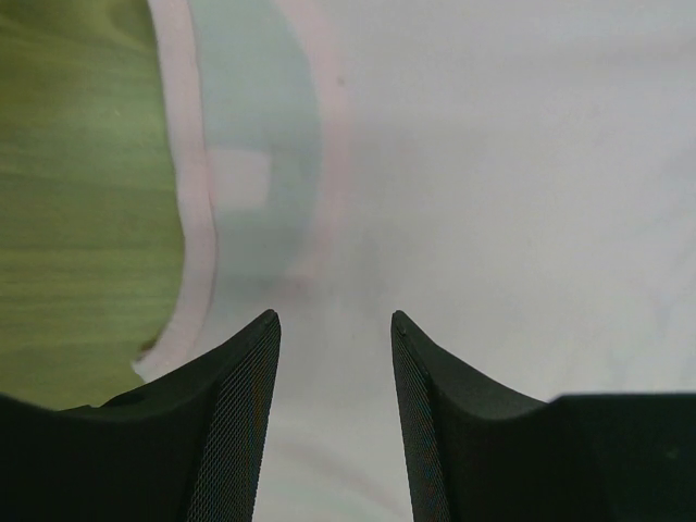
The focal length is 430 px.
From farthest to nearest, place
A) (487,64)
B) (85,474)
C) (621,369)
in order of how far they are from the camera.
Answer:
(621,369)
(487,64)
(85,474)

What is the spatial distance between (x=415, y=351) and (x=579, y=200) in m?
0.16

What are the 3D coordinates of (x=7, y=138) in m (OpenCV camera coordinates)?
(-0.133, -0.049, 0.163)

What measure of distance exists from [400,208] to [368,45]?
0.234 feet

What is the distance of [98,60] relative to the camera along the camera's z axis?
0.16 meters

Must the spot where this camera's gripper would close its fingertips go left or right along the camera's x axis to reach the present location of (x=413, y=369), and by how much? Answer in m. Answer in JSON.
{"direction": "right", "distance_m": 0.020}

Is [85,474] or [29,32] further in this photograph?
[29,32]

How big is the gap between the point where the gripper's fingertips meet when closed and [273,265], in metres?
0.06

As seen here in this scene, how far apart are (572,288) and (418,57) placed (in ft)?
0.47

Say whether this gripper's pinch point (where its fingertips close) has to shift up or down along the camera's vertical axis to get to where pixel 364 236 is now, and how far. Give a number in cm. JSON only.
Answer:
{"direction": "up", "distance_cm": 3.3}

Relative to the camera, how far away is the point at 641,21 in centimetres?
19.7

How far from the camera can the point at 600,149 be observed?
20.9 cm

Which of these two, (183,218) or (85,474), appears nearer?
(85,474)

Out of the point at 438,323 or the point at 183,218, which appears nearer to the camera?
the point at 183,218

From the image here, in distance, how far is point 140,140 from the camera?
0.17m

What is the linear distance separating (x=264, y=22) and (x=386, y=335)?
0.15 metres

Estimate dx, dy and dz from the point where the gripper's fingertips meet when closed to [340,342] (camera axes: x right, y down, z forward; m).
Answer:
(0.001, 0.019, 0.062)

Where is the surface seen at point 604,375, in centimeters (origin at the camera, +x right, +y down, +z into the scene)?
(14.9, 6.4, 24.8)

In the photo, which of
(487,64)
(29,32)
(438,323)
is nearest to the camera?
(29,32)

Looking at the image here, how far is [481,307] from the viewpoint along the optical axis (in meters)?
0.22

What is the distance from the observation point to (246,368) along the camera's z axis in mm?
98

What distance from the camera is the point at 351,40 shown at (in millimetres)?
176

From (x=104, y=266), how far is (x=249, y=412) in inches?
4.72

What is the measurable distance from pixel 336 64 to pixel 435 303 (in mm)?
121

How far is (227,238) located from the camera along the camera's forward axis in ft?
0.62

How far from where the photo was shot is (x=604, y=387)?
25.0 cm

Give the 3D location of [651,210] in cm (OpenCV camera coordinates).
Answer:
(16.0, -3.0, 22.4)
